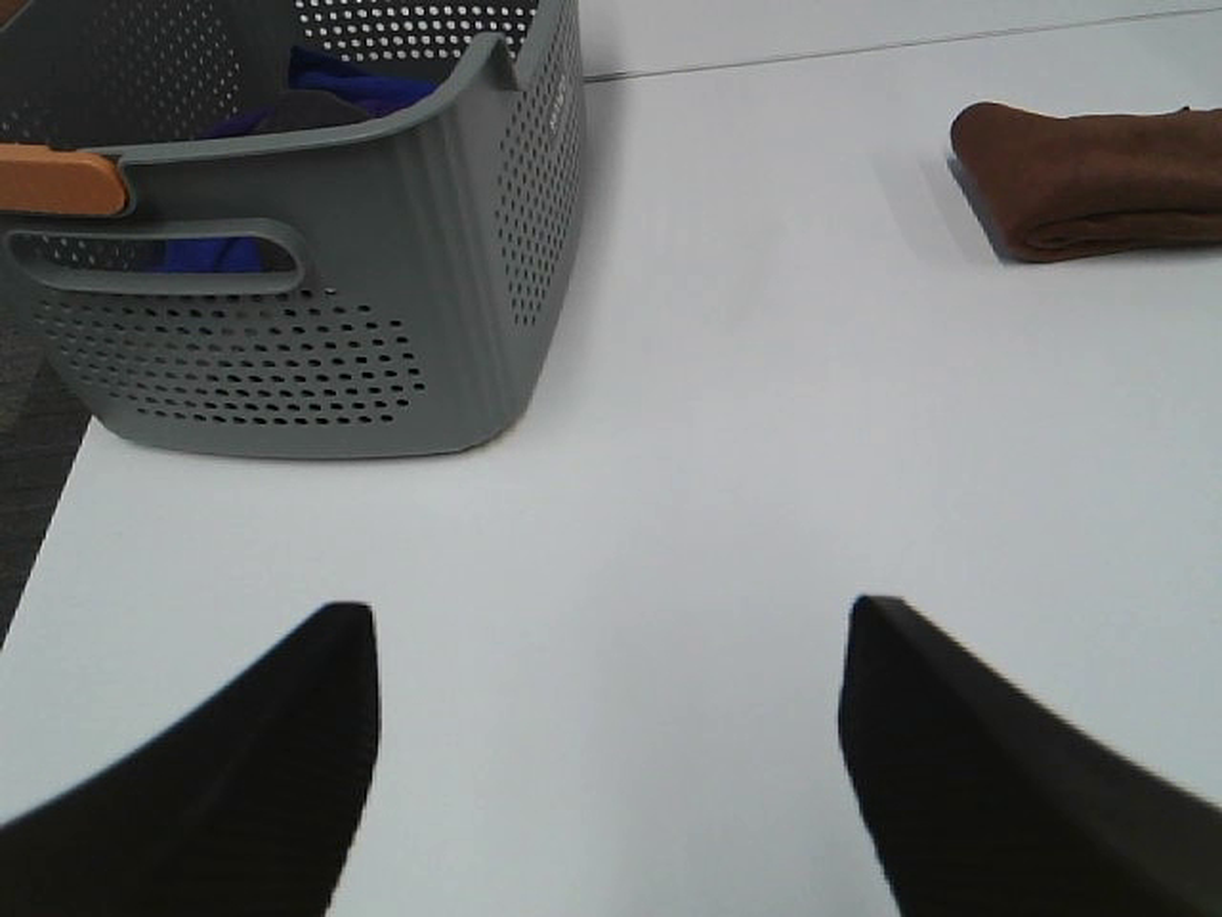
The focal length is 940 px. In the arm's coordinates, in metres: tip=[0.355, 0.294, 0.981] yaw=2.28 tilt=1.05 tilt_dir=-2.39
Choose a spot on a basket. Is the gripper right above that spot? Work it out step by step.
Basket: pixel (327, 287)
Spot straight below the gripper: below the picture
Gap right in the picture ≈ -0.117 m
Gap up in the picture ≈ 0.226 m
Picture right, in the arm's axes = (cos(yaw), sin(yaw)) = (cos(2.28), sin(2.28)) = (-0.651, 0.759)
Picture up, in the arm's axes = (-sin(yaw), cos(yaw)) = (-0.759, -0.651)
Move = gap right × picture right + gap up × picture up = -0.117 × (-0.651, 0.759) + 0.226 × (-0.759, -0.651) = (-0.095, -0.236) m
New position = tip + move = (0.355, 0.294) + (-0.095, -0.236) = (0.260, 0.058) m
Length of the move = √((-0.095)² + (-0.236)²) = 0.254 m
Lined up (within 0.02 m)? 0.254 ≥ 0.02, so no
